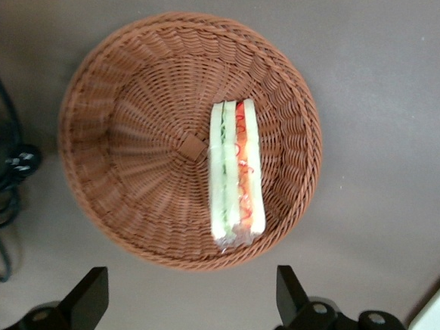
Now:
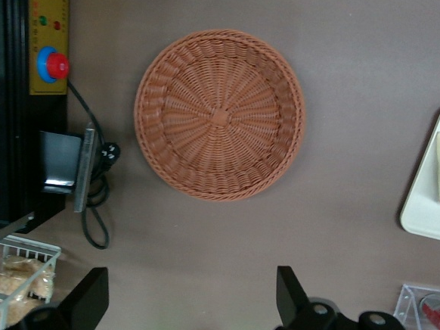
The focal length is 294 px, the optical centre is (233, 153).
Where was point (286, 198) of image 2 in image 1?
[262, 270]
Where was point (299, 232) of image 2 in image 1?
[269, 315]
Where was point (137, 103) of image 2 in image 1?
[66, 102]
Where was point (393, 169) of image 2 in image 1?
[417, 266]
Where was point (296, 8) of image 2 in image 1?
[344, 9]
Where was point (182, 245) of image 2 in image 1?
[111, 297]
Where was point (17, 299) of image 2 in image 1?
out of view
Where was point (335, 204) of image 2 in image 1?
[326, 292]
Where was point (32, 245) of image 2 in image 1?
out of view
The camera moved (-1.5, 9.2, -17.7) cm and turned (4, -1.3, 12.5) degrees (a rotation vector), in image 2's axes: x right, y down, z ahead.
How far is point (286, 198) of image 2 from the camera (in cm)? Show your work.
Match in image 1: (262, 270)
Lens distortion: small
Corrected for the turn = (262, 270) rotated by (-4, 1.3, -12.5) degrees = (297, 285)
Parallax in y = 285 - 198 = 87 px
Pixels from centre = 285 - 153 = 132 px
Depth = (focal length · move down - pixels from centre · move ahead) / parallax = (294 · 9.2 - 132 · (-17.7)) / 87 = (2704.8 - (-2336.4)) / 87 = 5041.2 / 87 = 57.9 cm
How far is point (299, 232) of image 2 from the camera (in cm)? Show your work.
Match in image 1: (269, 315)
Lens distortion: small
Corrected for the turn = (269, 315) rotated by (-4, 1.3, -12.5) degrees = (316, 330)
Parallax in y = 330 - 232 = 98 px
Pixels from centre = 330 - 153 = 177 px
Depth = (focal length · move down - pixels from centre · move ahead) / parallax = (294 · 9.2 - 177 · (-17.7)) / 98 = (2704.8 - (-3132.9)) / 98 = 5837.7 / 98 = 59.6 cm
